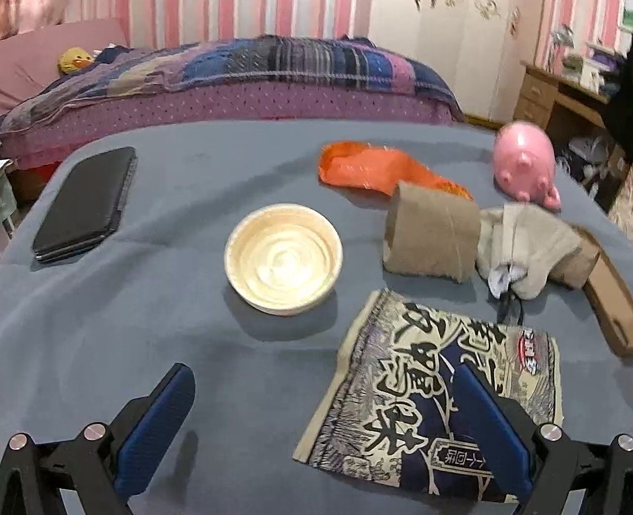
I need the actual distance from the brown cardboard tube at pixel (429, 231) to the cream lid at pixel (284, 258), not the on-screen one. A rough figure will do.
~8 centimetres.
Is the orange bag at pixel (373, 170) out past 10 centimetres from the camera?
Yes.
In this picture, how far from the camera is the flat printed snack wrapper at pixel (445, 387)? A rough figure will do.
~11 centimetres.
How much distance separates the camera from the brown cardboard tube at pixel (429, 231)? A rough figure will do.
~17 centimetres.
Is the black phone at pixel (86, 202) nearer the camera than the beige cloth at pixel (527, 249), or is it the reverse?
The beige cloth.
Quick one: depth of the cream lid at pixel (284, 258)? A rough figure will do.
~17 centimetres.
Please determine how far apart the spot at pixel (203, 445) and the spot at pixel (556, 93) are. A rough figure will do.
~233 centimetres.
